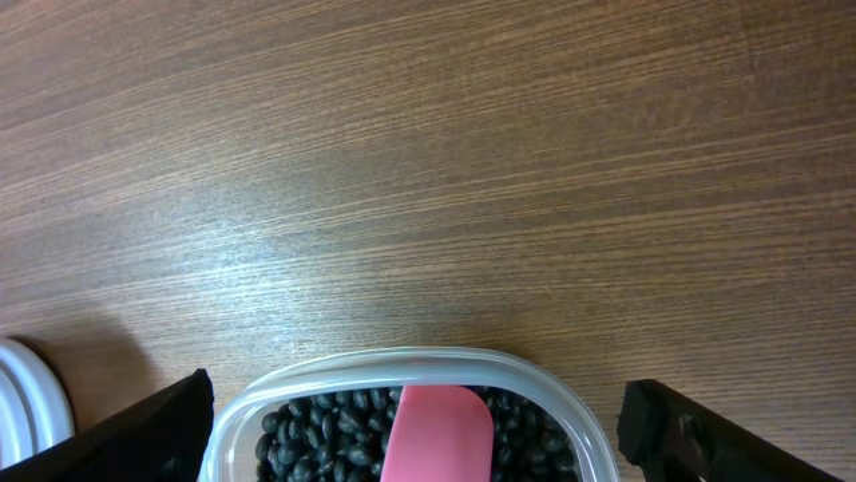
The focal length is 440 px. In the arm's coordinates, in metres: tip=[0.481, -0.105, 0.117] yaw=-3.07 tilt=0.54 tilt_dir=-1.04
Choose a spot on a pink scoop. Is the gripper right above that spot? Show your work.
Pink scoop: at (442, 437)
Spot straight below the gripper: (468, 348)
Offset right in the image ≈ -0.008 m
Offset up in the image ≈ -0.029 m
Image right, in the arm's axes = (cos(yaw), sin(yaw)) = (cos(-3.07), sin(-3.07)) = (-0.997, -0.072)
Image up, in the arm's axes = (-sin(yaw), cos(yaw)) = (0.072, -0.997)
Move = offset right × image right + offset up × image up = -0.008 × (-0.997, -0.072) + (-0.029) × (0.072, -0.997) = (0.006, 0.029) m
Target = tip + move = (0.481, -0.105) + (0.006, 0.029) = (0.487, -0.076) m
Length of the move = √(0.006² + 0.029²) = 0.030 m
Lined up (within 0.02 m)? 0.030 ≥ 0.02, so no
